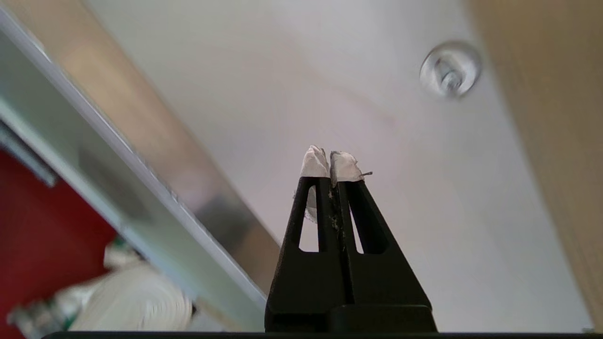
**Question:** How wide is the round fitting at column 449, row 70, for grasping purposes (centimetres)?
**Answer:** 5.7 cm.

